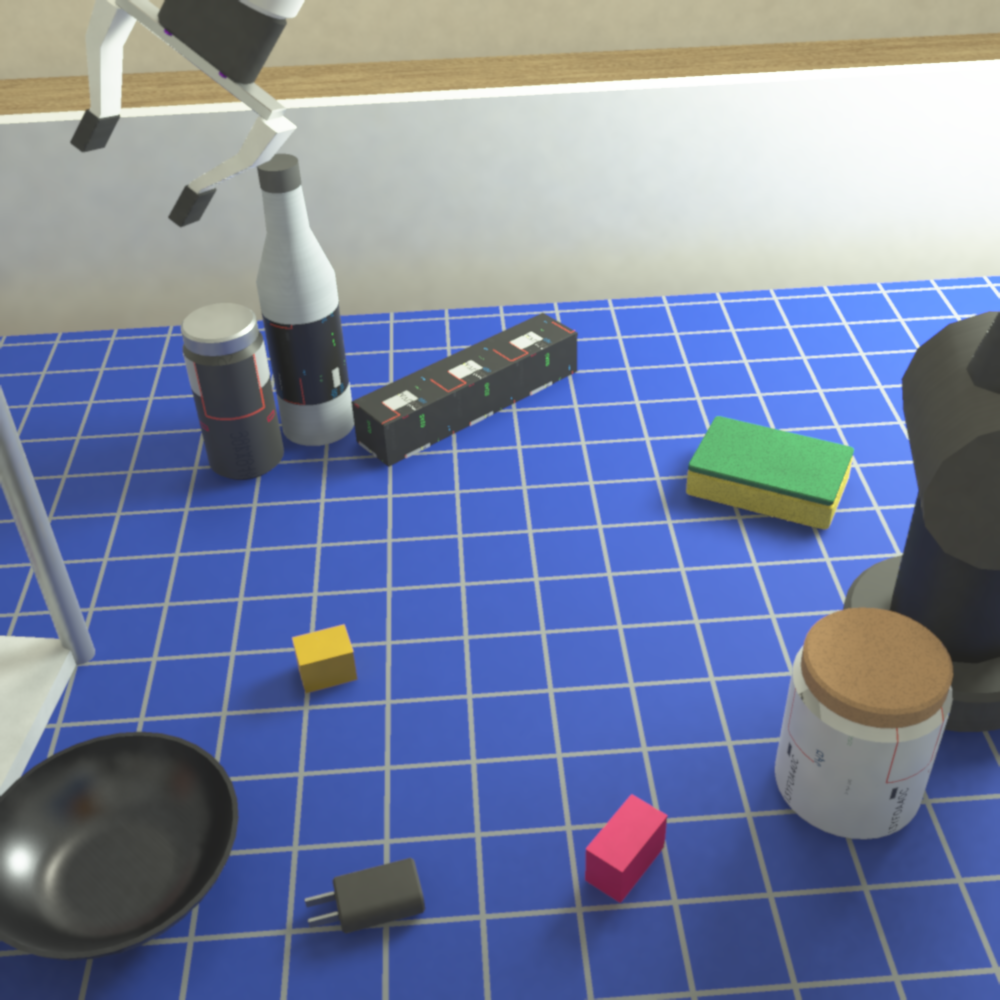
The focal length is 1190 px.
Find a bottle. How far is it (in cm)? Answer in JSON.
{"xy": [301, 314], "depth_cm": 89.9}
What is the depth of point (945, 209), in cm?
118.0
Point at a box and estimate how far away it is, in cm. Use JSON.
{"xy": [464, 388], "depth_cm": 96.4}
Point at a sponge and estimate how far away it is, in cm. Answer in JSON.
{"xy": [770, 471], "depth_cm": 88.5}
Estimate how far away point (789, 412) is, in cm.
99.2
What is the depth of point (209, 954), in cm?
63.1
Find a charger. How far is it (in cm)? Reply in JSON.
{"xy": [372, 896], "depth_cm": 63.6}
